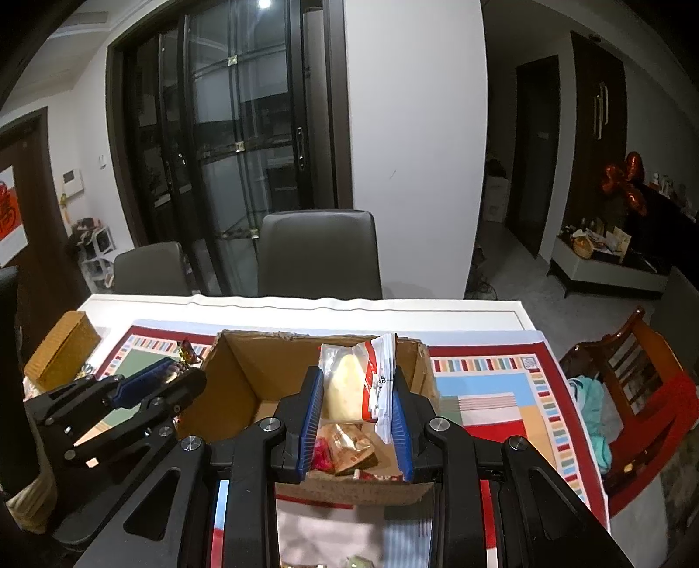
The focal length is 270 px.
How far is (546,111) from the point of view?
5.184 ft

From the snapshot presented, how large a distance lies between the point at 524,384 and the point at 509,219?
3188 mm

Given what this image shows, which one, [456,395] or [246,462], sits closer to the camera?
[246,462]

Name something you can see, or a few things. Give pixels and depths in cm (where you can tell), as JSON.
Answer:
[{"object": "white table", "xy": [306, 306], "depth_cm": 57.7}, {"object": "wooden chair", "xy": [634, 372]}]

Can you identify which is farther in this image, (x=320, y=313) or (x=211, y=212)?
(x=211, y=212)

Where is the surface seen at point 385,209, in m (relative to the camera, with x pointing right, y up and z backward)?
(0.143, 0.416, -1.171)

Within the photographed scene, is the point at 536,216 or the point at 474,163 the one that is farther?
the point at 536,216

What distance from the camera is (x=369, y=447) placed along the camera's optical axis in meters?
0.282

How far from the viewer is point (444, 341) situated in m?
0.477

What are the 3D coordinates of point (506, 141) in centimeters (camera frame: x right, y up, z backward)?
(188.5, 196.4, -250.0)

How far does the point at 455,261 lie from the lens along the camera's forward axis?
1285 millimetres

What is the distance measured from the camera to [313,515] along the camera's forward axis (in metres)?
0.242

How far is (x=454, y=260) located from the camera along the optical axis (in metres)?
1.286

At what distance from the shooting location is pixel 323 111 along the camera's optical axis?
1.010 metres

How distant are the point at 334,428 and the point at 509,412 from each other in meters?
0.265

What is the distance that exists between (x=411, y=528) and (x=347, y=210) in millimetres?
780

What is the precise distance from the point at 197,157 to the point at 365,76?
3.271 ft

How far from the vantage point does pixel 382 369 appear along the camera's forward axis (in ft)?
0.359
